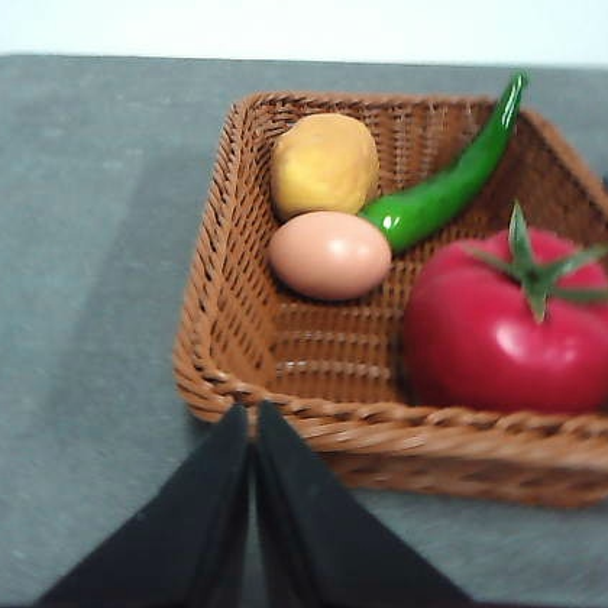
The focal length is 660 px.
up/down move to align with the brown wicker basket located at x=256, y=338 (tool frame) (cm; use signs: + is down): 6
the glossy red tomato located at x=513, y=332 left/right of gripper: right
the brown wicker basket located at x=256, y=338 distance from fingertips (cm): 16
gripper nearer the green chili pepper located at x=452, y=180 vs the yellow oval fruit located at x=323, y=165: yellow oval fruit
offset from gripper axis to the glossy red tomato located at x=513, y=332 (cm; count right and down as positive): (9, 3)
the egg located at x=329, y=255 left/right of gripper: right
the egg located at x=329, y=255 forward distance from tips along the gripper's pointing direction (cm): 19
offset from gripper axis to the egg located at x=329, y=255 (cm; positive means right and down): (4, 3)
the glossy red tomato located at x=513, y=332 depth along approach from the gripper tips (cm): 9
